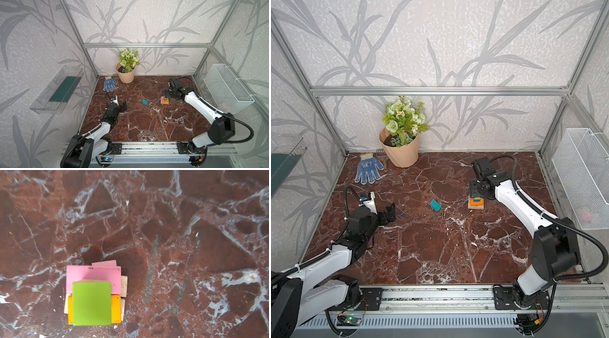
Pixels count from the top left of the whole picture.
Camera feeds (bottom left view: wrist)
Compared with point <238, 304>, is the lime cube at <92, 303> closer to the camera? -> yes
Tell me whether point <204, 287> is closer to the camera than point <31, 288>. -> no
Give me the depth of point <128, 210>. (Unit: millimetres) -> Around 250 millimeters.
Point <90, 181> is how far from the camera? (Unit: millimetres) -> The camera is 244 millimeters from point <90, 181>.
Checking: how far is point <161, 174> from my camera right now? (Unit: millimetres) -> Roughly 263 millimeters.
Are the camera and point <164, 307> separated by more than 110 millimeters? -> yes
